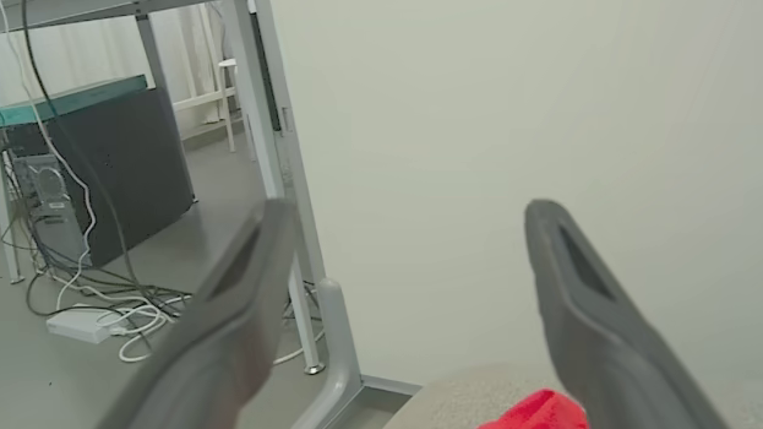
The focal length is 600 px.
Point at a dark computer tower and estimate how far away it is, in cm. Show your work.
Pixel: (116, 134)
Endpoints: (75, 91), (117, 256)
Size in pixels = sqrt((117 - 75)^2 + (256 - 91)^2) = 170 px
True size ≈ 50.0 cm
Depth = focal length * true size / size in pixels = 600 * 50.0 / 170 = 176.5 cm
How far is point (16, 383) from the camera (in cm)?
125.3
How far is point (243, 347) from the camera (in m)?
0.078
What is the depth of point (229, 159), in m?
2.880
